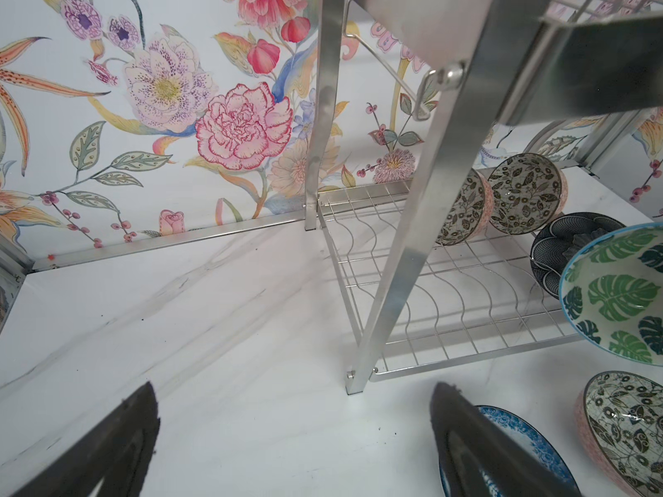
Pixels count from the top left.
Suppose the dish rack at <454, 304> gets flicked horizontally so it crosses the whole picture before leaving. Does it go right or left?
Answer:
left
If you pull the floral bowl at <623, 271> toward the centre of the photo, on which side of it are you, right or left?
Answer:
left
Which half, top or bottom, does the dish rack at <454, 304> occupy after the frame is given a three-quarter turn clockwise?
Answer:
top
